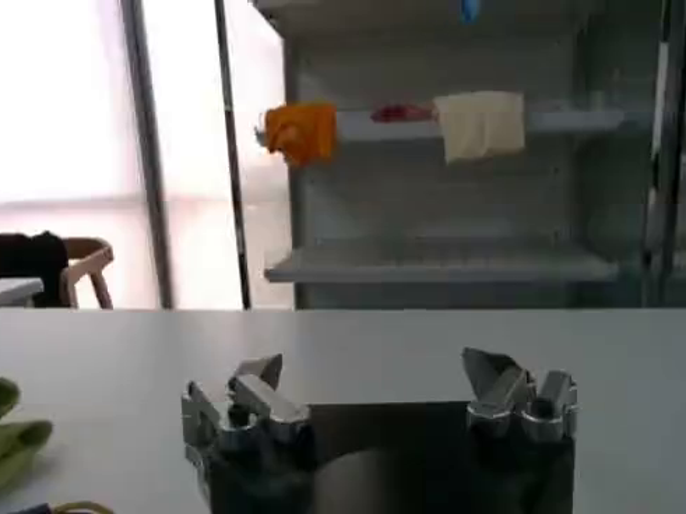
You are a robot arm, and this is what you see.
- the spot at pixel (284, 151) depth (from camera): 1.19 metres.
- the spot at pixel (99, 342) depth (from camera): 0.60 metres.
- range to the spot at pixel (533, 189): 1.43 metres.
- estimated depth of the spot at pixel (139, 457): 0.35 metres.
- the spot at pixel (412, 161) or the spot at pixel (175, 148) in front: The spot at pixel (412, 161).
